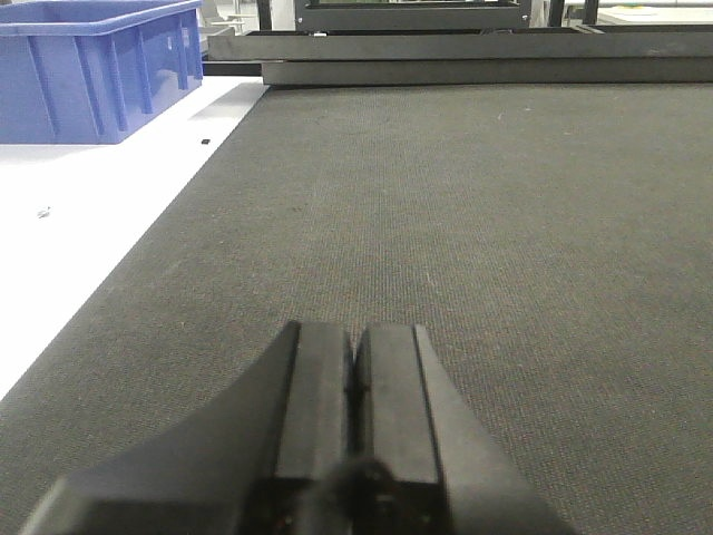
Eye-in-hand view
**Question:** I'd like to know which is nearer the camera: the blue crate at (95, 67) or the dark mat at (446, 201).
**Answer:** dark mat

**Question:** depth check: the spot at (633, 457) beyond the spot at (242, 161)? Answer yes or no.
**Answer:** No

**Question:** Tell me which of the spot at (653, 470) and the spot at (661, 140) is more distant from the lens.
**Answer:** spot at (661, 140)

